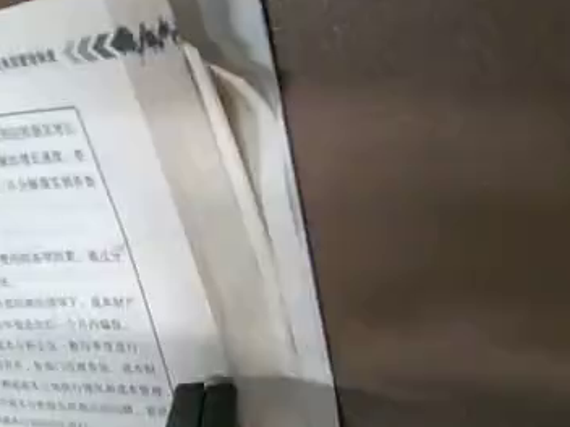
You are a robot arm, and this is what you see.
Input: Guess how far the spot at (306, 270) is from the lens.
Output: 13.2cm.
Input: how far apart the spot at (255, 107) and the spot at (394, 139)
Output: 2.8cm.
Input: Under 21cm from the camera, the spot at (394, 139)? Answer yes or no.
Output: Yes.
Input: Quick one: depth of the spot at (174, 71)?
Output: 12.7cm.
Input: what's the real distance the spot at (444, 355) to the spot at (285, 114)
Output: 5.6cm.
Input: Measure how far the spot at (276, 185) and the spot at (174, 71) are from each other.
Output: 3.1cm.
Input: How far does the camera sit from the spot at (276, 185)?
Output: 12.7cm.
